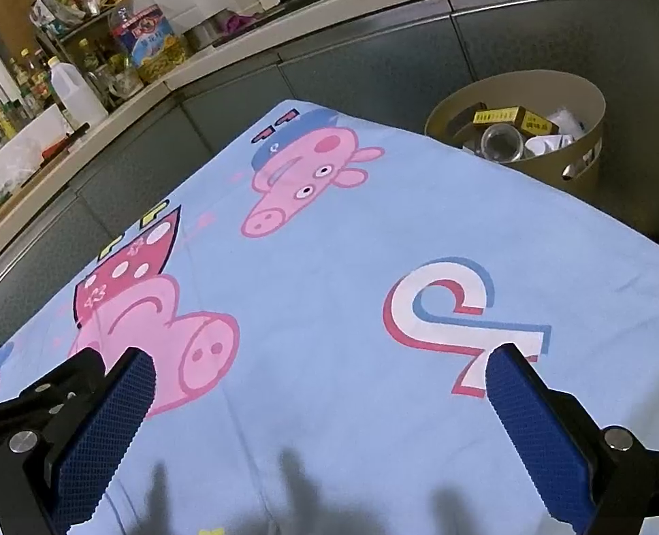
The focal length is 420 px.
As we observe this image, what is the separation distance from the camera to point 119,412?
0.087 meters

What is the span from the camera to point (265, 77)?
31.71 inches

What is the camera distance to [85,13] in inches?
40.76

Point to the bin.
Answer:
(585, 168)

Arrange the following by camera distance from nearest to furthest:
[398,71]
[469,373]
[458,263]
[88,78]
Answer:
1. [469,373]
2. [458,263]
3. [398,71]
4. [88,78]

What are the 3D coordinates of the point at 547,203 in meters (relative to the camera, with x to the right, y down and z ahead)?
(0.154, -0.043, 0.265)

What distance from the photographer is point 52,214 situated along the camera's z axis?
2.580ft

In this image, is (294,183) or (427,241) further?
(294,183)

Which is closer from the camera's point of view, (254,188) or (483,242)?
(483,242)

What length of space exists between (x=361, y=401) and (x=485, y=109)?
0.427m

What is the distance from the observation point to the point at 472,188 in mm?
309

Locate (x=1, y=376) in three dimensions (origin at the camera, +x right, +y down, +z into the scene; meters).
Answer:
(-0.484, 0.173, 0.469)

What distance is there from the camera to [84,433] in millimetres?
70

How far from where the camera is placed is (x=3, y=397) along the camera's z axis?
424 millimetres

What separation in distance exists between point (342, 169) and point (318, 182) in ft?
0.091

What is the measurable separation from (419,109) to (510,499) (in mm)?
643

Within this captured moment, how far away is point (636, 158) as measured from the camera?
50.8 centimetres

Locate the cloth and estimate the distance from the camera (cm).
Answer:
(350, 270), 31.5 cm

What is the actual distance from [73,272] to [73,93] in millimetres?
532
